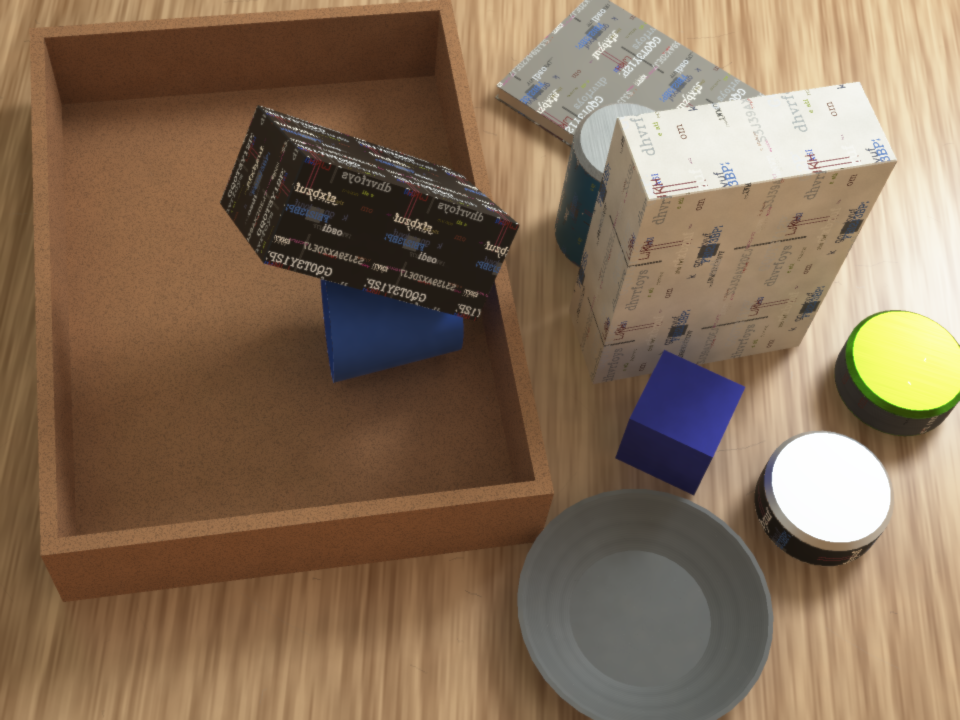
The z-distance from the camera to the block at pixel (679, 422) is 92.1 centimetres.
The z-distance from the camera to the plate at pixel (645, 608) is 91.4 centimetres.
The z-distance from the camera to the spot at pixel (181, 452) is 94.4 centimetres.
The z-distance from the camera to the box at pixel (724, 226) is 85.6 centimetres.
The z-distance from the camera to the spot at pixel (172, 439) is 94.8 centimetres.
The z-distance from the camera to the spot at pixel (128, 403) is 95.8 centimetres.
